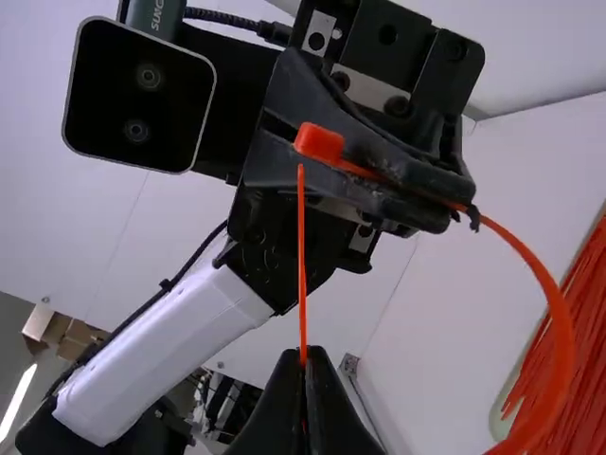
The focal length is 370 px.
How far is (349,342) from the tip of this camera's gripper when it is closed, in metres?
0.824

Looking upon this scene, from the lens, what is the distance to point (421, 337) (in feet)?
2.300

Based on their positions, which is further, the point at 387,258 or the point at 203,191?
the point at 387,258

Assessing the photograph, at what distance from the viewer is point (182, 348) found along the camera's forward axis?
25.7cm

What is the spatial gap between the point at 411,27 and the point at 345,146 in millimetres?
76

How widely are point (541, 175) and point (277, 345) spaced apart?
62.4cm

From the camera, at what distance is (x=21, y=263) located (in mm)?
755

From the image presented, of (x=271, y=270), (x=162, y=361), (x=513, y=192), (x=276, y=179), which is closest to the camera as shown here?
(x=276, y=179)

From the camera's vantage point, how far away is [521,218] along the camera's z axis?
0.594 metres

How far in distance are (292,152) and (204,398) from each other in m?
2.062

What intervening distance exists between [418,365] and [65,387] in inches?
22.29

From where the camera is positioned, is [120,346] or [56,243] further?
[56,243]

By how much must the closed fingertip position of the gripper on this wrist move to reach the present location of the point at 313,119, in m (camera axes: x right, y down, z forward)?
(0.002, -0.064, 0.001)

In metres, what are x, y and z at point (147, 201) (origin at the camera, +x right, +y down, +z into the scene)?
(-0.327, -0.063, 0.771)

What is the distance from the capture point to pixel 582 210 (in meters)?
0.494

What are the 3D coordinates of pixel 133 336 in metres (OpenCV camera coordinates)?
(-0.122, 0.074, 0.264)

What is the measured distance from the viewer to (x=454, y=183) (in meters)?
0.066

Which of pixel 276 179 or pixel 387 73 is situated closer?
pixel 276 179

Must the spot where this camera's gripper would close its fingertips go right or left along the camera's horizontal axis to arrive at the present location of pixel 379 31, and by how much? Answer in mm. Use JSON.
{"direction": "right", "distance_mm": 25}

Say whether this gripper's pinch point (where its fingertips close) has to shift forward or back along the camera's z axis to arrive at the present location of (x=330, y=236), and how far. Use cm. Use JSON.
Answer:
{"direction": "forward", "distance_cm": 6.3}

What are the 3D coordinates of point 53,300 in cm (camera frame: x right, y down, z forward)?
(-52.8, 14.5, 77.4)

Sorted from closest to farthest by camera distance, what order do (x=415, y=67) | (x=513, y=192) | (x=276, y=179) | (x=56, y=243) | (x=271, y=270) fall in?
(x=276, y=179) < (x=415, y=67) < (x=271, y=270) < (x=513, y=192) < (x=56, y=243)

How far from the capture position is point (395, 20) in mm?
126

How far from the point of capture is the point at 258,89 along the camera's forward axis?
14.6 cm

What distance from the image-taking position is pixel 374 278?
864 millimetres

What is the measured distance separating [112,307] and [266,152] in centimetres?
80.5

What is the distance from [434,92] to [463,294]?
58.7cm
